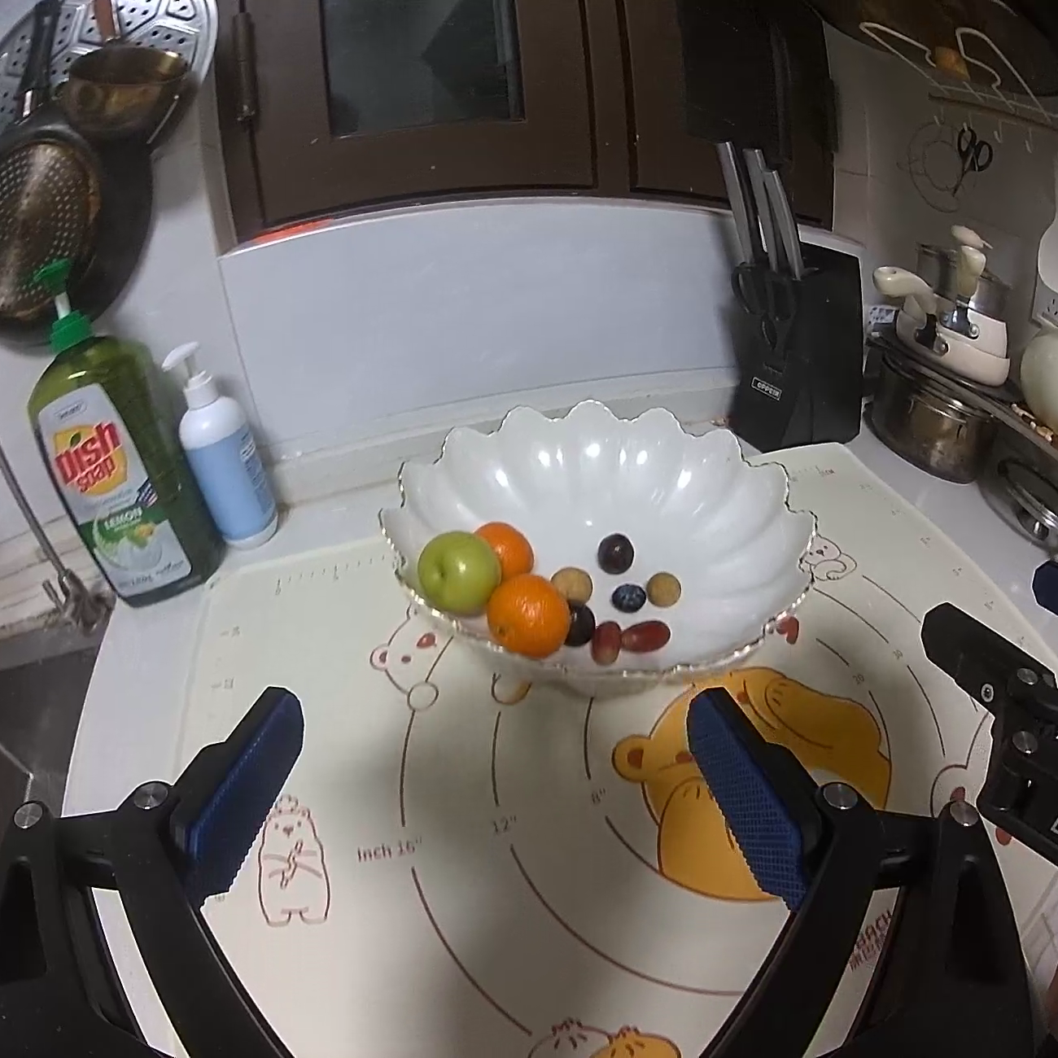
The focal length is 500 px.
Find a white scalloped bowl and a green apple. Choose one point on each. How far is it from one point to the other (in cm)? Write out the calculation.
White scalloped bowl: at (701, 516), depth ≈ 37.3 cm
Green apple: at (457, 563), depth ≈ 27.4 cm
Offset across the image ≈ 18.8 cm
Depth offset = 37.3 − 27.4 = 9.9 cm
Distance = √(offset across the image² + depth offset²) = √(18.8² + 9.9²) = 21.2 cm
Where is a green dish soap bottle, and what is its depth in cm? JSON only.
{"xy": [104, 431], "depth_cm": 26.9}
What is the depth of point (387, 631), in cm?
33.0
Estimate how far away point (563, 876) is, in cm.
20.0
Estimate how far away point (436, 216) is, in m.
0.35
